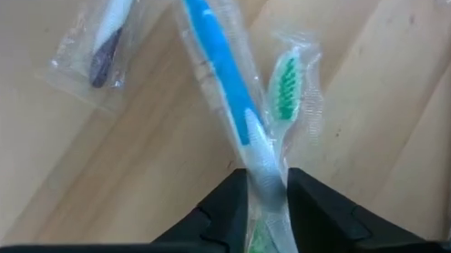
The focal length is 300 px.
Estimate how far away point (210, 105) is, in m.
0.119
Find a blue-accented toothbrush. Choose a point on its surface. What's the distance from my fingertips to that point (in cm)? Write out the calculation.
Where the fingertips would meet: pixel (274, 183), depth ≈ 10.9 cm
Blue-accented toothbrush: pixel (251, 139), depth ≈ 10.2 cm
Ahead = object depth − fingertip depth = 10.2 − 10.9 = -0.7 cm
Right of the fingertips ≈ -0.8 cm
Down from the fingertips ≈ -1.6 cm
Straight-line distance = √(ahead² + right² + down²) = √((-0.7)² + (-0.8)² + (-1.6)²) = 1.9 cm
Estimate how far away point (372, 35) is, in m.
0.135
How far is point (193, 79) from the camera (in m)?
0.119
